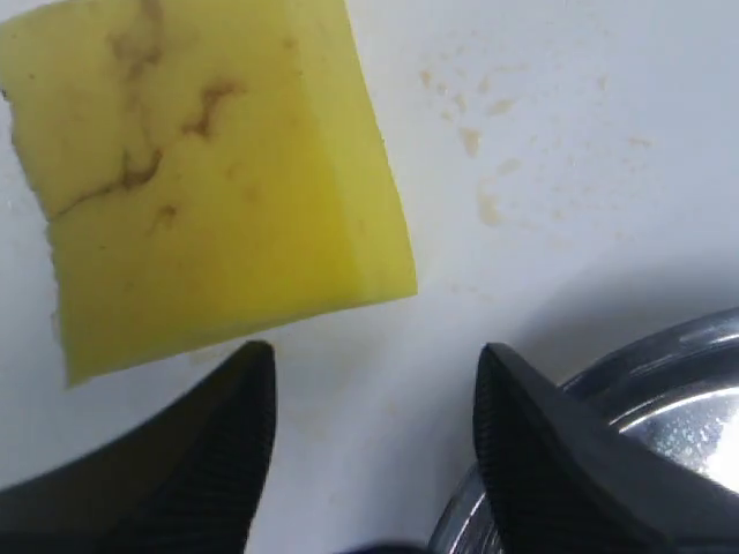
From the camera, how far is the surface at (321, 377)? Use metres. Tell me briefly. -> Approximately 0.210 meters.
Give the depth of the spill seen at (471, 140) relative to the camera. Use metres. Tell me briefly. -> It's roughly 0.192 meters from the lens.
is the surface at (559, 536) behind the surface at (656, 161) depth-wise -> no
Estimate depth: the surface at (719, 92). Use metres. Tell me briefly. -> That's 0.170 meters.
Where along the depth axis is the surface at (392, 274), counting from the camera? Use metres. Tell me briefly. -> Maybe 0.190 meters.
